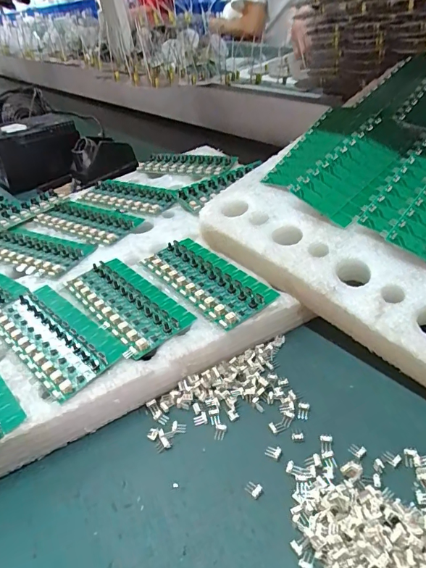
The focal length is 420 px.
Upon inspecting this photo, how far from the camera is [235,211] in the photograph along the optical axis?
0.42 meters

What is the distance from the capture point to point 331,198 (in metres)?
0.38

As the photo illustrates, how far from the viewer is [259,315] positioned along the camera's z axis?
352 millimetres

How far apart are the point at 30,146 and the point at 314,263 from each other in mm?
586

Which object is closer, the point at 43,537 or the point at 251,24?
the point at 43,537

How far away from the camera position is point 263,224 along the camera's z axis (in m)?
0.40

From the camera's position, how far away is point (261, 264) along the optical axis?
1.232ft

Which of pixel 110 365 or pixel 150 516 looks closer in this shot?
pixel 150 516

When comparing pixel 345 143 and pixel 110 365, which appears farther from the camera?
pixel 345 143

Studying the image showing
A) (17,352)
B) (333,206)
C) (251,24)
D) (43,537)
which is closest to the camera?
(43,537)

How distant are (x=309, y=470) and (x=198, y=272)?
0.657ft

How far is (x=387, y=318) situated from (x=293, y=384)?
0.09m

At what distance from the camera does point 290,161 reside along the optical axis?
0.45 metres

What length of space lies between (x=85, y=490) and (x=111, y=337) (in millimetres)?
113

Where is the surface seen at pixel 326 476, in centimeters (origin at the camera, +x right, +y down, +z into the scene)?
(7.3, 12.3, 26.9)

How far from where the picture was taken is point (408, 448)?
0.28m

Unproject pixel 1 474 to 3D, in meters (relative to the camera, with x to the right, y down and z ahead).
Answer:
(-0.149, 0.135, 0.296)

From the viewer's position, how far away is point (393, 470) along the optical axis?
268 millimetres

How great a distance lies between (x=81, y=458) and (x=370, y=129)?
1.317 feet

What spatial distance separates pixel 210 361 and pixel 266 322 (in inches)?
2.32

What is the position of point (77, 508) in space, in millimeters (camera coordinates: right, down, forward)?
(-89, 148, 276)

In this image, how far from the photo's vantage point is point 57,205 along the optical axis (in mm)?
561

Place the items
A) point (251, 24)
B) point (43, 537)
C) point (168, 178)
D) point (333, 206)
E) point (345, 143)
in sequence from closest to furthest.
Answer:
point (43, 537) → point (333, 206) → point (345, 143) → point (168, 178) → point (251, 24)
